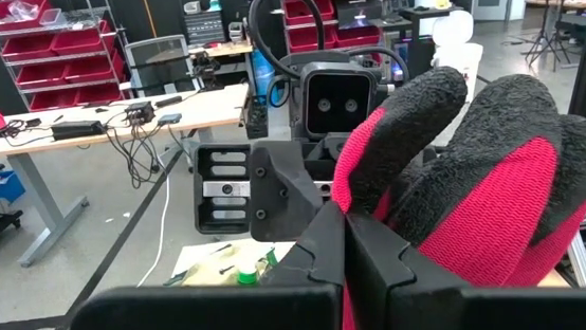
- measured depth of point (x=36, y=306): 1911mm
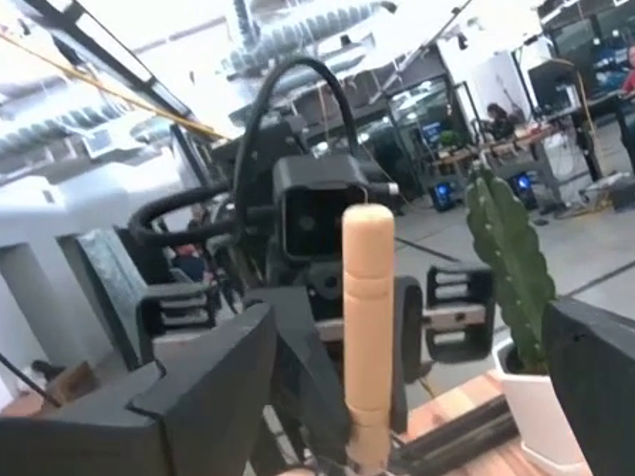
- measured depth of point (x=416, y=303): 224mm
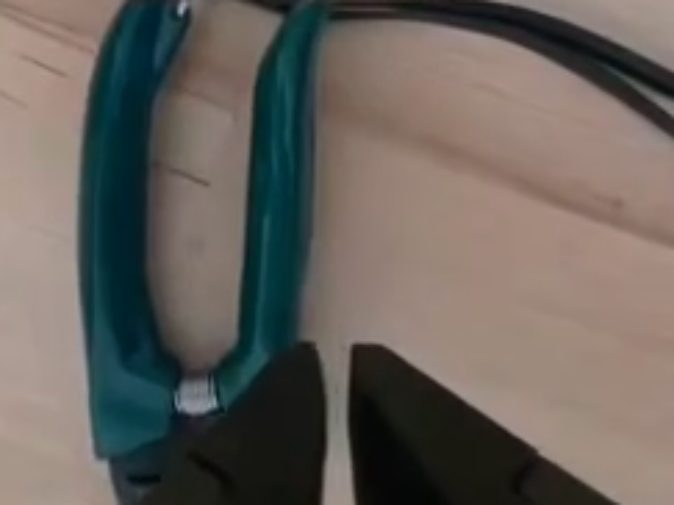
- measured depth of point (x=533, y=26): 180mm
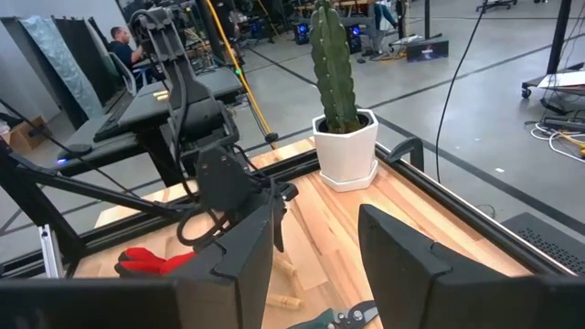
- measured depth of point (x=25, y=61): 4540mm
